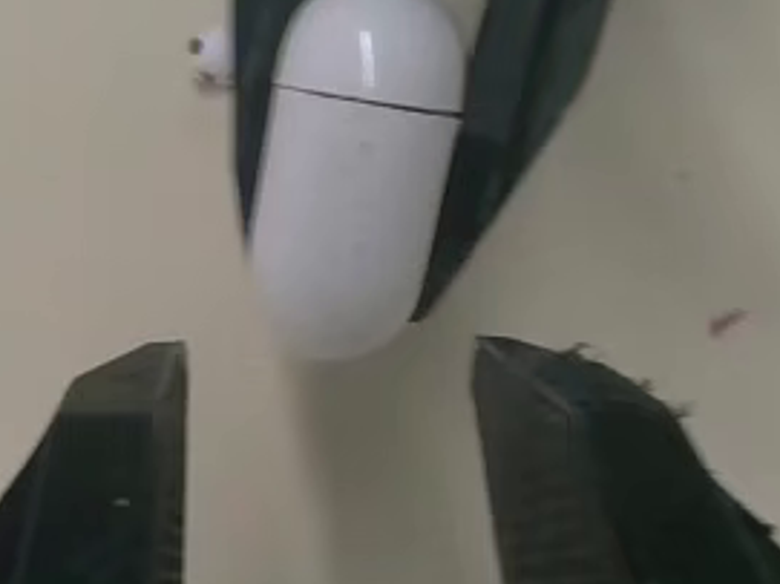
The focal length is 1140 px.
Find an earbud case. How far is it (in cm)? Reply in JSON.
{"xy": [349, 156], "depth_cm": 12.7}
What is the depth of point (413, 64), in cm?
12.7
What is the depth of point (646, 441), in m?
0.076
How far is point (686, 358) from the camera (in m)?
0.196
